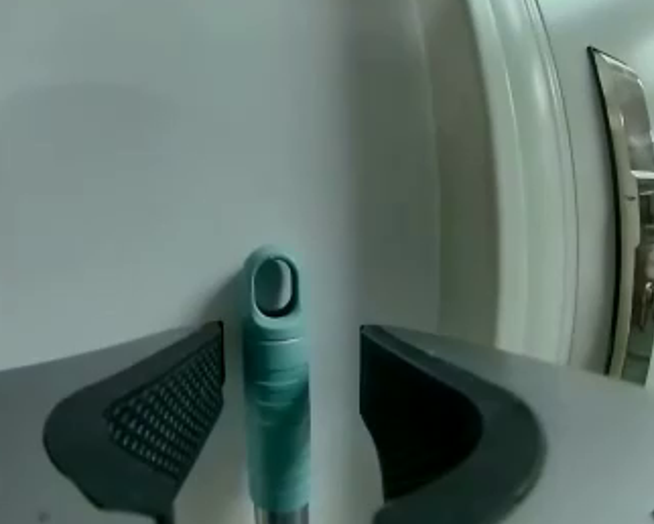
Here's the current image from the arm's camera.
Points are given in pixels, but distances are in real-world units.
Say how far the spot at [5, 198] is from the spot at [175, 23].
10.8 cm
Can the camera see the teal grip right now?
yes
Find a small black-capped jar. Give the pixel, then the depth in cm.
not in this picture
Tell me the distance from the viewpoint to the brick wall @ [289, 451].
brick wall not found
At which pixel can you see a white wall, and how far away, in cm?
[137, 55], 9.2 cm
